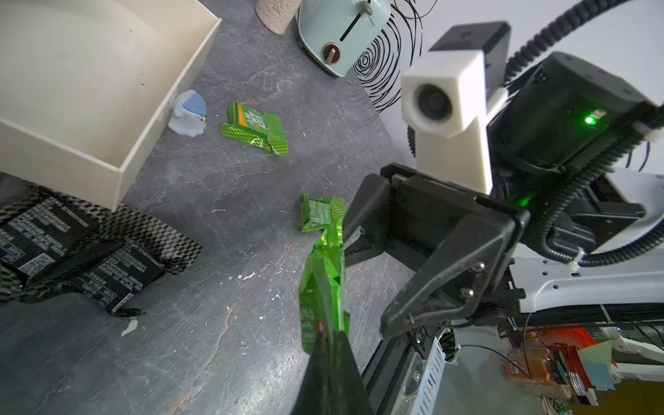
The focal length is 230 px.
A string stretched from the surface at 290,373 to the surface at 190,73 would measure 27 cm.
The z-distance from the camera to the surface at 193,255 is 20 cm.
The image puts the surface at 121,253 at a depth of 17 cm.
